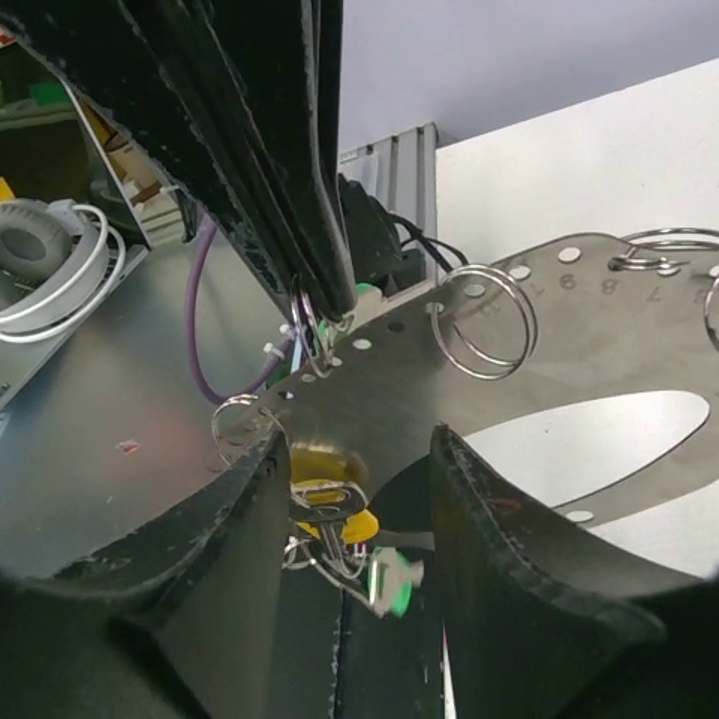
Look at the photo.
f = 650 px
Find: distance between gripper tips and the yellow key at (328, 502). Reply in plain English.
From the fingertips, the distance to the yellow key at (328, 502) comes to 36 mm.
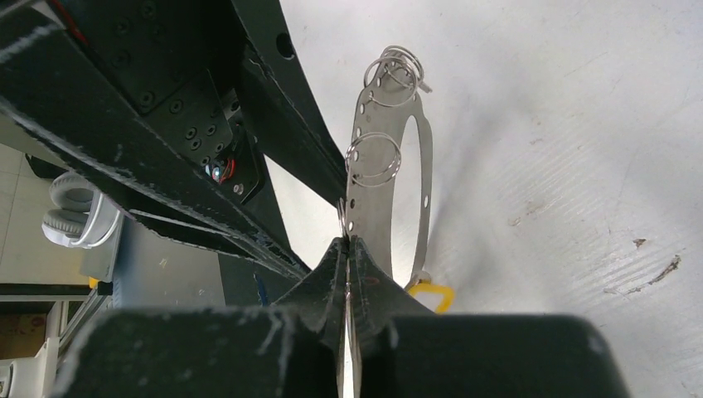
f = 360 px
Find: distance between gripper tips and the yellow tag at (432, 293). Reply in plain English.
From the fingertips, the distance to the yellow tag at (432, 293) comes to 117 mm.
